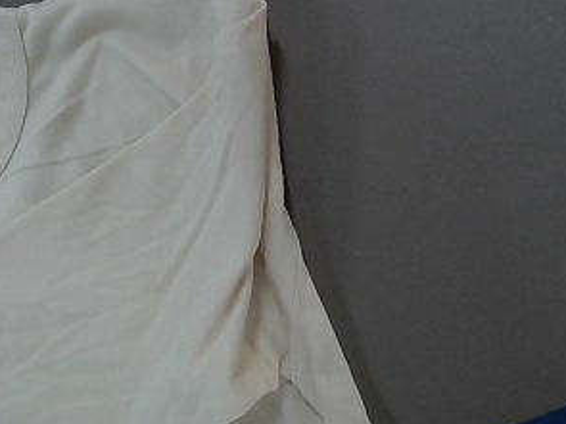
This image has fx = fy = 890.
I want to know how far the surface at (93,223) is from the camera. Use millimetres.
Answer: about 407 millimetres
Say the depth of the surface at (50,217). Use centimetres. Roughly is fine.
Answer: about 42 centimetres
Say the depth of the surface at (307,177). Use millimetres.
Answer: about 377 millimetres
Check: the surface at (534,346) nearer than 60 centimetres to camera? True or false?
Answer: true
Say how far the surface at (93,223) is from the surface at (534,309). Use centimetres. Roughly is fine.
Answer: about 20 centimetres
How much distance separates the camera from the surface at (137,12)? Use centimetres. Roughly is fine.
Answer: about 41 centimetres
